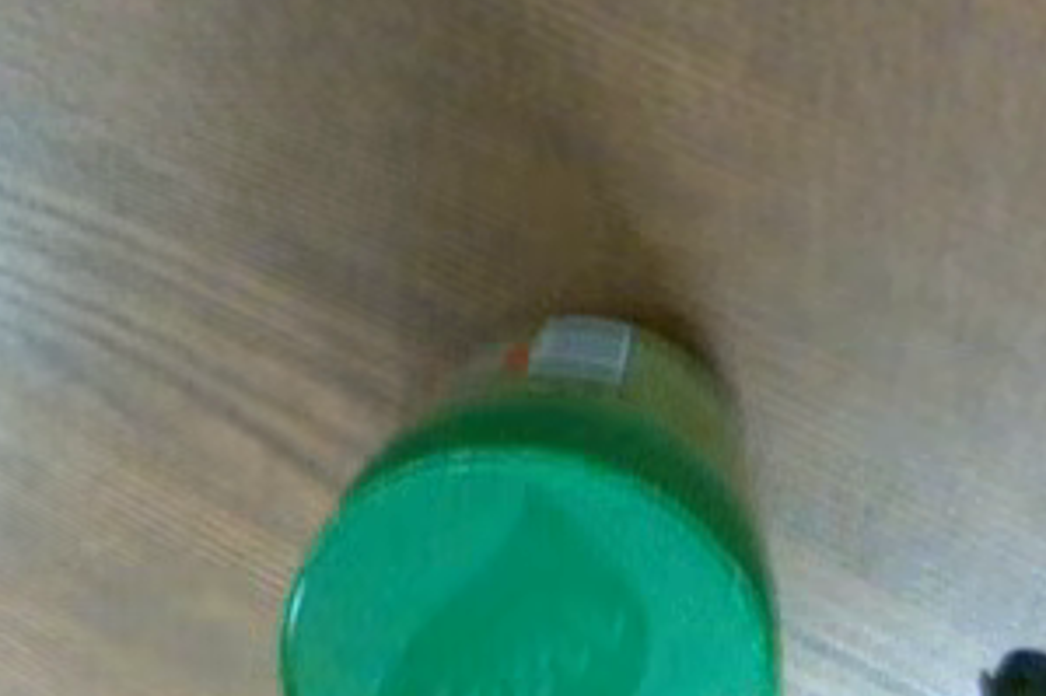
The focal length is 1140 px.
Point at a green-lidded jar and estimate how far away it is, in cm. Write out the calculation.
Position in the image: (529, 617)
Opposite edges: (284, 671), (759, 568)
Size in pixels = sqrt((759 - 284)^2 + (671 - 568)^2) = 486 px
Actual size ≈ 6.5 cm
Depth = focal length * actual size / size in pixels = 1140 * 6.5 / 486 = 15.2 cm
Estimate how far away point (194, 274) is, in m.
0.238
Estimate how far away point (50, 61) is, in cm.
23.7
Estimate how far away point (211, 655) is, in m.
0.253
